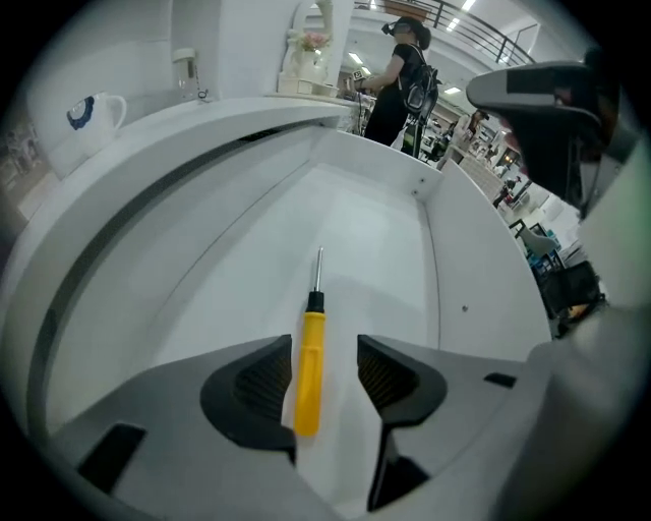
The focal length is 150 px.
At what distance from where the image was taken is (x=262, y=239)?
17.7 cm

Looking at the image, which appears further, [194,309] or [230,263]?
[230,263]

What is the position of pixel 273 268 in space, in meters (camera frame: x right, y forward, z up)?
(-0.055, 0.159, -0.008)

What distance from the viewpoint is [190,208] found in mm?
116

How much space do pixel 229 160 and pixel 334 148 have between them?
0.784 feet

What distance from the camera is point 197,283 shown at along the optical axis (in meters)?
0.13

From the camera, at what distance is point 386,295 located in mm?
163

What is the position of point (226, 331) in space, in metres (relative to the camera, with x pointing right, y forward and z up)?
(-0.088, 0.116, -0.063)

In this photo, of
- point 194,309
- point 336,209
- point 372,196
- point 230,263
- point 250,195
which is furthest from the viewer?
point 372,196

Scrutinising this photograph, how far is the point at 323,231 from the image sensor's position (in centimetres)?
20.0

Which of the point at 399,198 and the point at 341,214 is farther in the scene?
the point at 399,198

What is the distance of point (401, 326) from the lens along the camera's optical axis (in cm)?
14.5

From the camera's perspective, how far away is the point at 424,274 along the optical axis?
0.622 ft

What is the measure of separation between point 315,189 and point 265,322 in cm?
22.2

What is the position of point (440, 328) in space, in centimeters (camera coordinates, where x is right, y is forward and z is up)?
(13.6, 14.7, -8.0)

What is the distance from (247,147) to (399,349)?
245mm

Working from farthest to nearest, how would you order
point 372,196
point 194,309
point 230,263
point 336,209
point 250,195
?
point 372,196, point 336,209, point 250,195, point 230,263, point 194,309

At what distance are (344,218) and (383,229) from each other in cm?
6.4

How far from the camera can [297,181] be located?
0.26 m

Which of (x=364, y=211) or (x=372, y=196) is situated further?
(x=372, y=196)

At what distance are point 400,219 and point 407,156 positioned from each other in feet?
0.47

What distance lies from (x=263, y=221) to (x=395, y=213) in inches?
8.63

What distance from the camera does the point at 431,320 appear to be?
0.503ft
